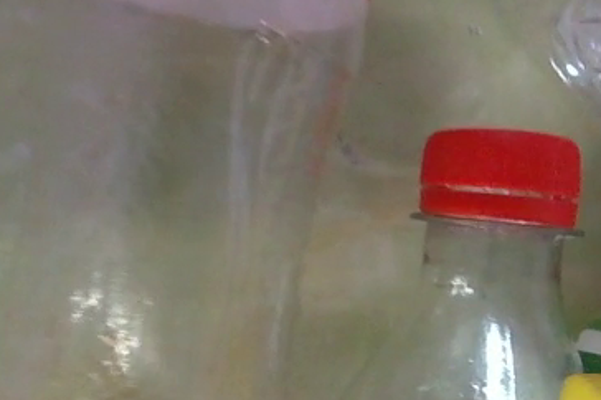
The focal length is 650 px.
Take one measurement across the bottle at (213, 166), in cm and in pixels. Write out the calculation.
Real size ≈ 6.6 cm
Edge pixels: (48, 136), (315, 185)
Size in pixels = √((315 − 48)² + (185 − 136)²) = 271 px
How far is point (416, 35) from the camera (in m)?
0.16
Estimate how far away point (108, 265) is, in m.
0.16
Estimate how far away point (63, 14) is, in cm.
15.7
